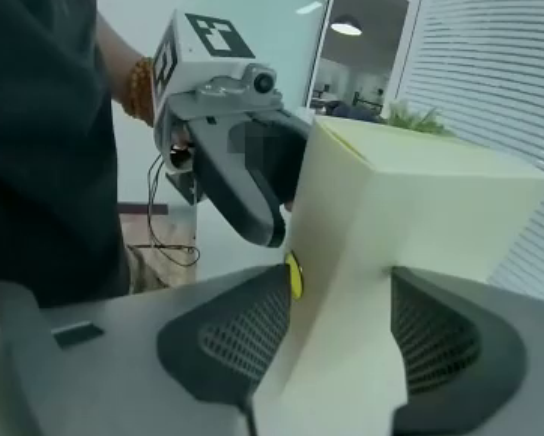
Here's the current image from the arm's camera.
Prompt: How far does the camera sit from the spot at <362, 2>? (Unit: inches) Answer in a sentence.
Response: From where the picture was taken, the spot at <362, 2> is about 50.3 in away.

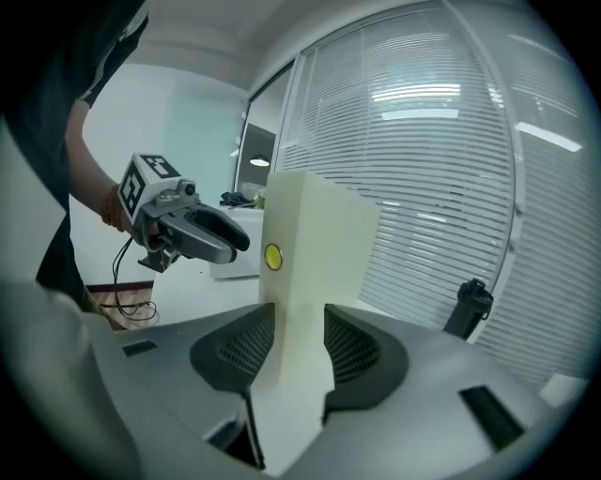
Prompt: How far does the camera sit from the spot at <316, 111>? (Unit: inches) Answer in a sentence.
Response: From where the picture was taken, the spot at <316, 111> is about 25.2 in away.

